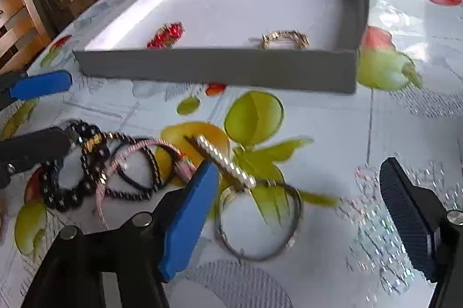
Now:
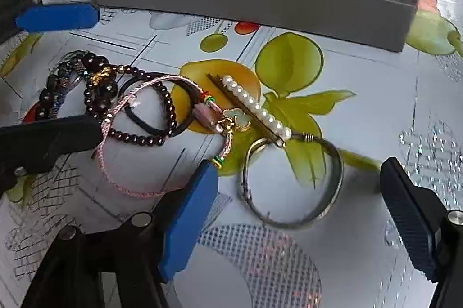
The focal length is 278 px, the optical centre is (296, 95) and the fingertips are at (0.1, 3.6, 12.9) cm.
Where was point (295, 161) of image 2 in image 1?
[262, 204]
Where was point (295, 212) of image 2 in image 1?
[265, 247]
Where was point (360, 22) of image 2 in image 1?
[313, 74]
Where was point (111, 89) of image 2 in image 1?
[103, 153]
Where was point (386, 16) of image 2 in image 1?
[334, 65]
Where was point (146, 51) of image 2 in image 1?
[131, 117]
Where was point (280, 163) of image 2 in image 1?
[249, 208]
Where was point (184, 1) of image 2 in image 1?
[160, 70]
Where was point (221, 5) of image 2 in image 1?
[192, 72]
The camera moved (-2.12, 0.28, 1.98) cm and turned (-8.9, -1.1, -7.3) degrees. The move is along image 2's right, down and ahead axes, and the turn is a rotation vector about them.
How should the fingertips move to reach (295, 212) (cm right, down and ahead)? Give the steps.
Same point in image 1: (265, 247)
Lens distortion: too large to triangulate
Estimated depth ≈ 11.5 cm
Right of the camera ≈ 0.0 cm
Down from the camera ≈ 5.2 cm
From the fingertips = (right, down, depth) - fingertips = (0.0, 5.2, 11.5) - (0.1, 3.6, 12.9) = (-0.1, 1.6, -1.4) cm
Between the fingers? maybe
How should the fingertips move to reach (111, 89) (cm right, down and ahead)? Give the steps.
Same point in image 1: (103, 153)
Lens distortion: too large to triangulate
Estimated depth ≈ 15.2 cm
Right of the camera ≈ -12.1 cm
Down from the camera ≈ -0.4 cm
From the fingertips = (right, down, depth) - fingertips = (-12.1, -0.4, 15.2) - (0.1, 3.6, 12.9) = (-12.2, -4.0, 2.3) cm
Between the fingers? no
